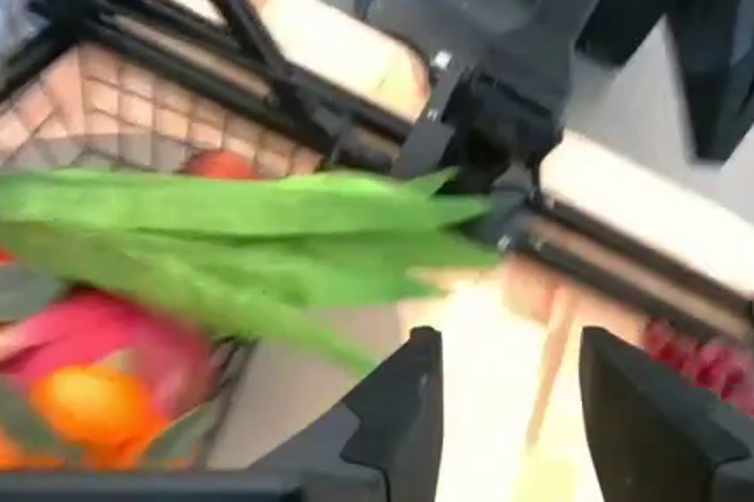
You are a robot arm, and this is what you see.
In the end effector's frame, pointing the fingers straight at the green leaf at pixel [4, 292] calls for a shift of 23 centimeters left and 5 centimeters down.
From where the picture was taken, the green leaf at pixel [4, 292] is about 28 centimeters away.
